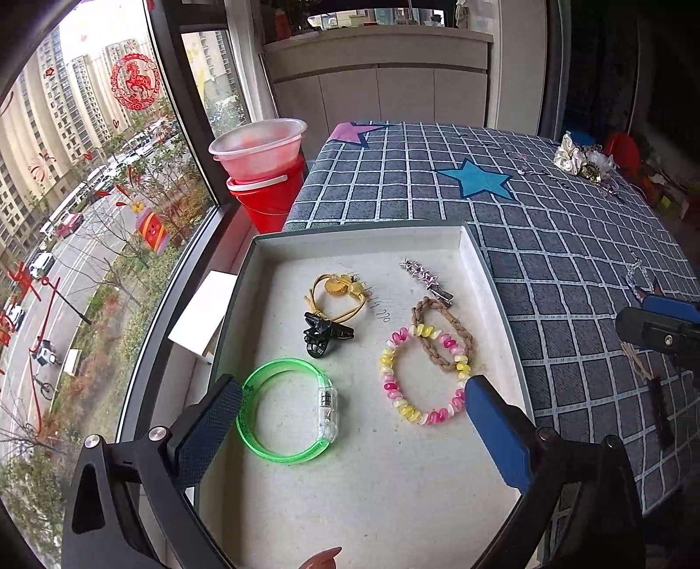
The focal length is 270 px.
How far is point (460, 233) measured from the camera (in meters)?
0.242

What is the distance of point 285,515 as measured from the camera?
0.435 feet

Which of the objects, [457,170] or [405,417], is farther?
[457,170]

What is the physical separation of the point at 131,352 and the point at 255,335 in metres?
0.754

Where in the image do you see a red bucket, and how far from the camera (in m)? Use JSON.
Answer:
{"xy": [271, 201], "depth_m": 0.969}

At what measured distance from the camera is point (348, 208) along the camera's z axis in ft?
1.050

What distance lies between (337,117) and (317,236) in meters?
1.312

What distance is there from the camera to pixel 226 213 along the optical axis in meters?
1.081

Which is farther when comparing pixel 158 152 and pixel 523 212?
pixel 158 152

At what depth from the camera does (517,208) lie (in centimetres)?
29.1

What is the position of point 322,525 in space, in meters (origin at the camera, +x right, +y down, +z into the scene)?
(-0.020, 0.145, 0.128)

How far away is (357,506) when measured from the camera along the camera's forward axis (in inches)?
5.28

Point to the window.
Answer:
(79,210)

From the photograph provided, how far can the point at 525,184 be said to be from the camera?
0.330m

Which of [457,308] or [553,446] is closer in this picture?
[553,446]

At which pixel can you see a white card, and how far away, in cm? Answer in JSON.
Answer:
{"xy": [199, 317], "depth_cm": 72.2}

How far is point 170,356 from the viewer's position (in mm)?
718

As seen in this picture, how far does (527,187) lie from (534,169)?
93 mm

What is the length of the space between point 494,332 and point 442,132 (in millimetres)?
487

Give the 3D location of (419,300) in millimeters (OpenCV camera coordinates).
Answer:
(56, 1, 223)

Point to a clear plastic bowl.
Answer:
[258,147]
